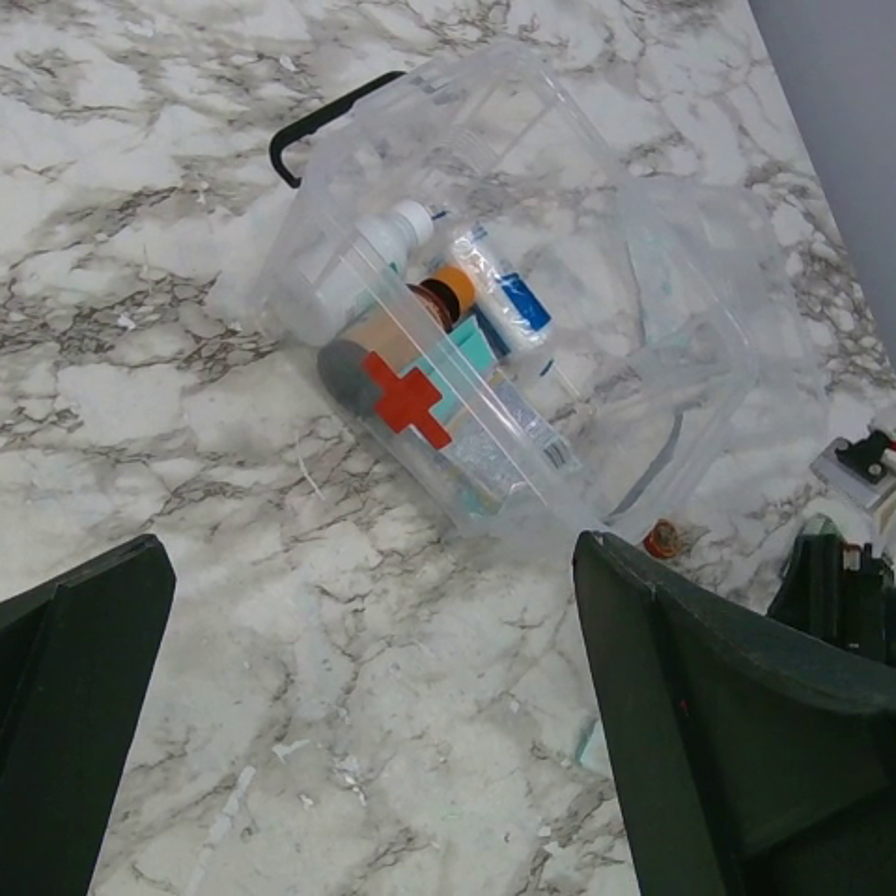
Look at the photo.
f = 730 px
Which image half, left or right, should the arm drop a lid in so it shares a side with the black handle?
left
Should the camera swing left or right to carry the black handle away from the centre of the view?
right
